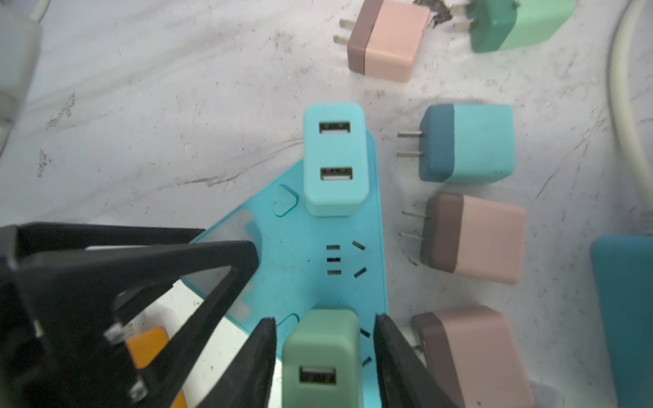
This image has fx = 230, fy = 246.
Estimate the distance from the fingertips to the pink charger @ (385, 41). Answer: approx. 16.3 cm
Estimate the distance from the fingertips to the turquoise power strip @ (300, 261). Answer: approx. 3.8 cm
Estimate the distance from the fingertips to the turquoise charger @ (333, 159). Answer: approx. 6.5 cm
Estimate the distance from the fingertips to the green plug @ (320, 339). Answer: approx. 1.8 cm
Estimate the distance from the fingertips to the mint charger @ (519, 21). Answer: approx. 19.6 cm
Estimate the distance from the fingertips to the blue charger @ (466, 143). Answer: approx. 12.0 cm
